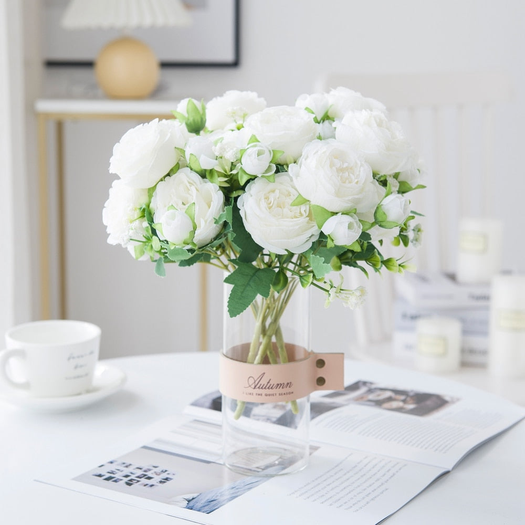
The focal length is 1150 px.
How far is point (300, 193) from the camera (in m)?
1.109
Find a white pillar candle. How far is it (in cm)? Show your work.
Pixel: (479, 250)
Opposite edges: (473, 283), (484, 218)
Size in the image = sqrt((484 - 473)^2 + (283 - 218)^2) = 66 px
Actual size: about 10.0 cm
Distance from the camera = focal length * actual size / size in the image = 1150 * 10.0 / 66 = 174.2 cm
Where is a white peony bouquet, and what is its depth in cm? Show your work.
Pixel: (265, 192)
Opposite edges: (111, 195), (420, 187)
Size in the image = sqrt((420 - 111)^2 + (195 - 187)^2) = 309 px
Actual size: about 30.3 cm
Distance from the camera = focal length * actual size / size in the image = 1150 * 30.3 / 309 = 112.8 cm
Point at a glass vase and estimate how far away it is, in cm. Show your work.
Pixel: (274, 398)
Opposite edges: (260, 475), (273, 291)
Size in the image = sqrt((273 - 260)^2 + (475 - 291)^2) = 184 px
Actual size: about 19.1 cm
Distance from the camera = focal length * actual size / size in the image = 1150 * 19.1 / 184 = 119.4 cm
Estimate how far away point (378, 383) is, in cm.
139.7
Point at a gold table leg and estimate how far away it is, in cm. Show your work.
Pixel: (44, 221)
Opposite edges: (41, 114), (45, 317)
Size in the image = sqrt((45 - 41)^2 + (317 - 114)^2) = 203 px
Actual size: about 36.4 cm
Distance from the camera = focal length * actual size / size in the image = 1150 * 36.4 / 203 = 206.2 cm
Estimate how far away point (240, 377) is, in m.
1.180
